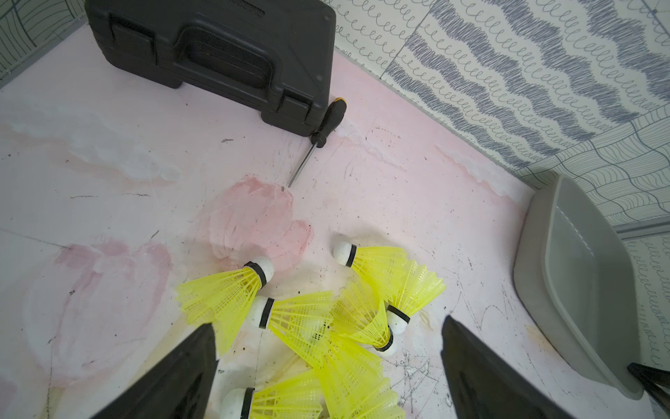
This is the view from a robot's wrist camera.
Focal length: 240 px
Looking down the gripper's axis, how far ahead of the tips is the screwdriver seen at x=336, y=111? Tell me briefly.
Answer:
29.4 cm or so.
what correction lines the end effector up with the screwdriver seen at x=336, y=111? horizontal and vertical
Answer in a sentence.
Answer:
Correction is 0.9 cm right and 4.7 cm up.
